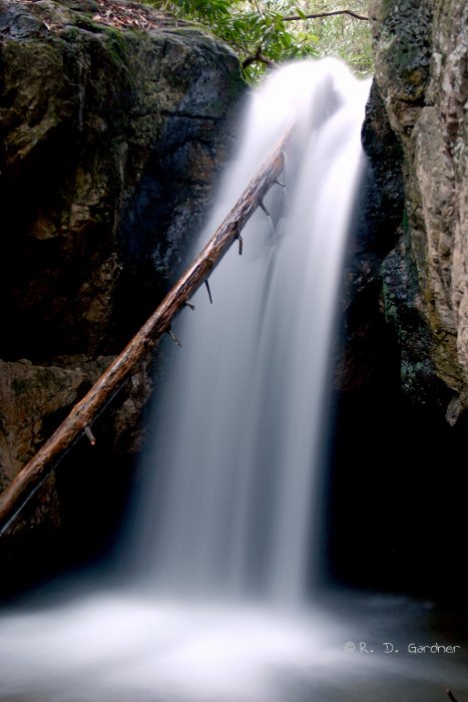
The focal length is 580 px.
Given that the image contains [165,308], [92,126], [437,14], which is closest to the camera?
[437,14]

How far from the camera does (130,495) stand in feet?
19.6

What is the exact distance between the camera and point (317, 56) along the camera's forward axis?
8070 millimetres

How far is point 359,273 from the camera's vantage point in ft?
17.8

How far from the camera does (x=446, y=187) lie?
3.44m

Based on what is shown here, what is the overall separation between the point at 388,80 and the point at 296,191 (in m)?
2.14

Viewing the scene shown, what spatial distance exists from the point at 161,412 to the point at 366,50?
8.13m

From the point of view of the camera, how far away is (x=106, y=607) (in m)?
4.88

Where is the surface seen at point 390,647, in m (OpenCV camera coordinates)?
(1.15, 2.18, 4.27)

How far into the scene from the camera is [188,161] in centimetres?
602

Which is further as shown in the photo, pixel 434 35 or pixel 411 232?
pixel 411 232

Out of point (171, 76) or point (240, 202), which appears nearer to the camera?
point (240, 202)

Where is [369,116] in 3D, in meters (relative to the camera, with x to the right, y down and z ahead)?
(1.21, -2.10, 5.20)

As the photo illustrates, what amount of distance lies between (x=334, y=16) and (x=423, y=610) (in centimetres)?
1011

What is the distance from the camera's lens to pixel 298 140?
625cm

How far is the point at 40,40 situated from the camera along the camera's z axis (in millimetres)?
4590

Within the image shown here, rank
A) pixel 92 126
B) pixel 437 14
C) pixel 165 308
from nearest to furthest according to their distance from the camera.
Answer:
pixel 437 14 → pixel 165 308 → pixel 92 126

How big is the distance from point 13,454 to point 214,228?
9.91 ft

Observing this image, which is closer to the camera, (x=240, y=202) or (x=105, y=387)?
(x=105, y=387)

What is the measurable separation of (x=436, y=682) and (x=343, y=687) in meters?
0.63

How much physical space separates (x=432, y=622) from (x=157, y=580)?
7.91 feet

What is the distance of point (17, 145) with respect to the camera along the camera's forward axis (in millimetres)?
4492

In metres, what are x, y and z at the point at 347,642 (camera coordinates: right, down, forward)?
(0.84, 2.17, 4.32)
